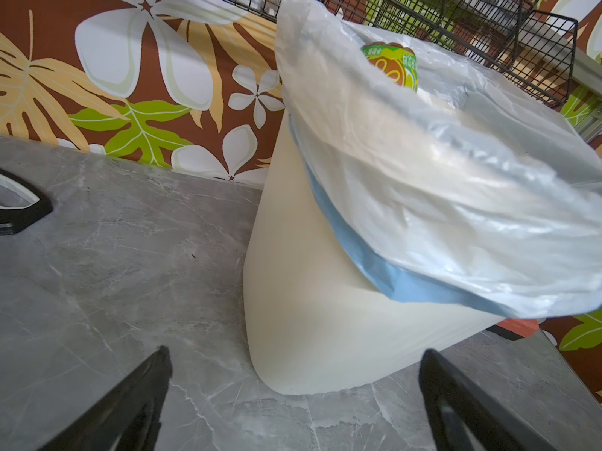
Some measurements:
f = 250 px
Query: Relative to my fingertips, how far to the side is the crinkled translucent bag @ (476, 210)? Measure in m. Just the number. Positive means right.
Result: 0.055
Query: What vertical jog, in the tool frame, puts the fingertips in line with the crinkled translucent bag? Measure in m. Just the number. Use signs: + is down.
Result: -0.057
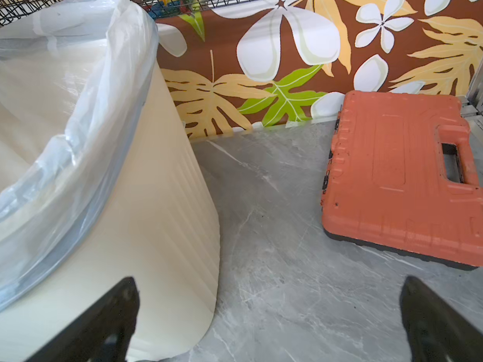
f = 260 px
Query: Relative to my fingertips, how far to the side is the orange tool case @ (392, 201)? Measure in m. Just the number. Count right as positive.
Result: 0.160
